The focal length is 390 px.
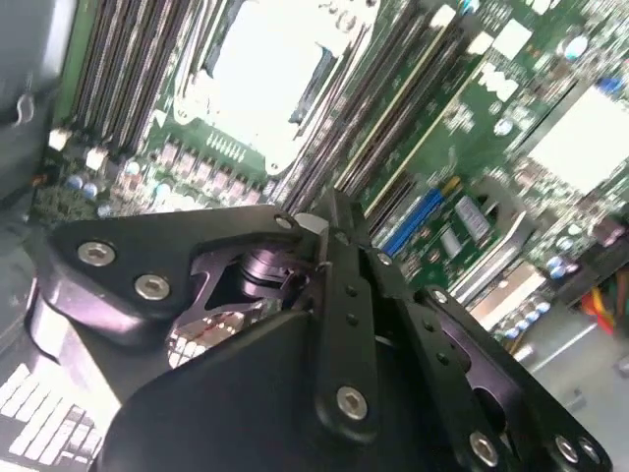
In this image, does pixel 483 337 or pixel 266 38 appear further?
pixel 266 38

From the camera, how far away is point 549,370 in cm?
24.5

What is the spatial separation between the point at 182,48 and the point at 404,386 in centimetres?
18.4

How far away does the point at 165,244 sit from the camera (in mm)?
85

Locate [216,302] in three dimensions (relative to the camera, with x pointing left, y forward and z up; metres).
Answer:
(0.026, 0.104, -0.019)

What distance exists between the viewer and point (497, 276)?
0.247 m

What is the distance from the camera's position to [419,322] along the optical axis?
0.098m

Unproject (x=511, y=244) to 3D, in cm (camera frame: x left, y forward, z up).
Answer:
(-8.2, 16.1, -0.5)

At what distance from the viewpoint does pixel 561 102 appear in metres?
0.193

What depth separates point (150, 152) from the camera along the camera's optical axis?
220 mm

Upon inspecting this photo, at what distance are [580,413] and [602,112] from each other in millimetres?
164

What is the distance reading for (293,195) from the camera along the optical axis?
9.00 inches

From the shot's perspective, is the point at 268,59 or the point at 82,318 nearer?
the point at 82,318

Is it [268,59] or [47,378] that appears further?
[268,59]

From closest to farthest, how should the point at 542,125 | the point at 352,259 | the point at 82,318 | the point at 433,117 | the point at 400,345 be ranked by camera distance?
the point at 82,318 < the point at 400,345 < the point at 352,259 < the point at 433,117 < the point at 542,125

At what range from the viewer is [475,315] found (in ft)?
0.855

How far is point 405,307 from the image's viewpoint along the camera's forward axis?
103 mm

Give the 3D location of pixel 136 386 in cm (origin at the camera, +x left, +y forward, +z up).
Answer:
(3.0, 6.5, -2.6)

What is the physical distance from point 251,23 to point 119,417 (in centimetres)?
17.5

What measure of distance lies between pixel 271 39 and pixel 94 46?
0.090m

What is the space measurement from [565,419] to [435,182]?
14.9 centimetres

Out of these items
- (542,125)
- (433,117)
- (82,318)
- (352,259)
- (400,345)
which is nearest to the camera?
(82,318)

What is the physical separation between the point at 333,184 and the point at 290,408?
167 millimetres
